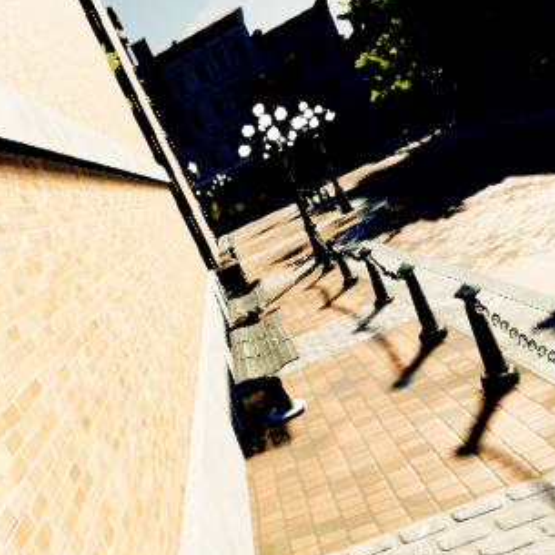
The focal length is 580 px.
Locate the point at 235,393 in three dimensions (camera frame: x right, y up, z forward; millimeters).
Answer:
(-559, -1498, 7324)

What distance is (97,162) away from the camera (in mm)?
5162

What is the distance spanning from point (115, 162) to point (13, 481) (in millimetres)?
5098

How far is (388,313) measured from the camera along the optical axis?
26.6 ft

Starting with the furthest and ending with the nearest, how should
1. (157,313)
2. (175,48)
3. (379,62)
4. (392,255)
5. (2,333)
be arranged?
(175,48) > (379,62) > (392,255) > (157,313) > (2,333)

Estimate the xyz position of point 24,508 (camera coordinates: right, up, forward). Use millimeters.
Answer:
(-779, -715, 1627)

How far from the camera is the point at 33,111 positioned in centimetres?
369

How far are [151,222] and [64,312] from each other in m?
5.15

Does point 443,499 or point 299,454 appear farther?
point 299,454

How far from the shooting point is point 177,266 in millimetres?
8394

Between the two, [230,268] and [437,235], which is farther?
[230,268]

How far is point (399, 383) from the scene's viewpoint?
19.5 feet

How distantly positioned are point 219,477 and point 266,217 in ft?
104

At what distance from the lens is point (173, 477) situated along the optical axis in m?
3.35

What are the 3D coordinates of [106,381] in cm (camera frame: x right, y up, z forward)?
(-91, -55, 295)

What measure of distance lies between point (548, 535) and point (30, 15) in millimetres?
6244

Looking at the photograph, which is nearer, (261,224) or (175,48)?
(261,224)

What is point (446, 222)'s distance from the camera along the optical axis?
497 inches

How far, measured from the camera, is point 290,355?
6.15 m

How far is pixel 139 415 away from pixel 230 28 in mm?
45932

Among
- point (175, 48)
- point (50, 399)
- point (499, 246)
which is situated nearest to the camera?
point (50, 399)

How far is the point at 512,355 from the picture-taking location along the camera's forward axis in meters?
5.54

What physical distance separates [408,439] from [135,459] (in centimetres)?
269
